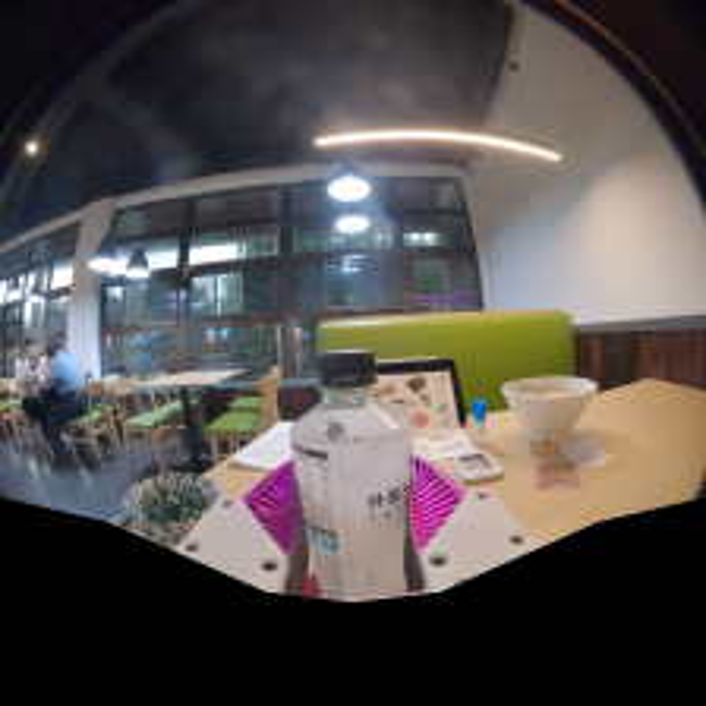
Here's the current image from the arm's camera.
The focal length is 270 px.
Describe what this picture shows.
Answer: A gripper with purple ribbed fingers holds a clear bottle with a black cap in front of a wooden table with a white bowl on it, with a green booth seat, wooden chairs and large windows behind.
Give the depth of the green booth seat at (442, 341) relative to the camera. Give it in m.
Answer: The camera is separated from the green booth seat at (442, 341) by 1.17m.
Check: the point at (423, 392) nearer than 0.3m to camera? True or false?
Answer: false
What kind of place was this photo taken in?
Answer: A restaurant or cafeteria
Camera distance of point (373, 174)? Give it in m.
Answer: The camera is separated from point (373, 174) by 2.69m.
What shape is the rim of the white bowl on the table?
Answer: The bowl's rim is round.
